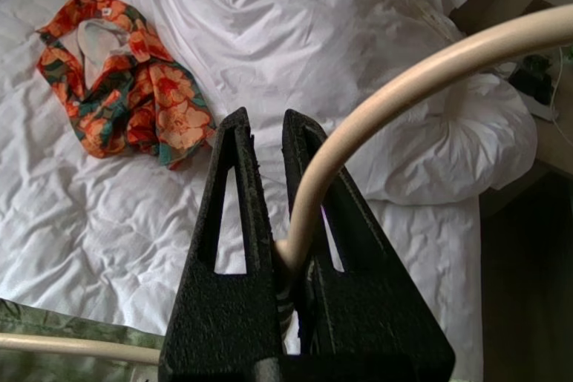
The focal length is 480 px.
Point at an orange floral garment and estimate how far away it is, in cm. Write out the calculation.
Location: (127, 92)
Edge pixels: (70, 120), (166, 50)
Size in pixels = √((166 - 70)² + (120 - 50)²) = 119 px
Physical size ≈ 22.3 cm
Distance = focal length × physical size / size in pixels = 480 × 22.3 / 119 = 89.9 cm
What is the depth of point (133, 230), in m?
0.79
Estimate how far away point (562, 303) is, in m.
1.49
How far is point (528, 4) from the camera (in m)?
1.53
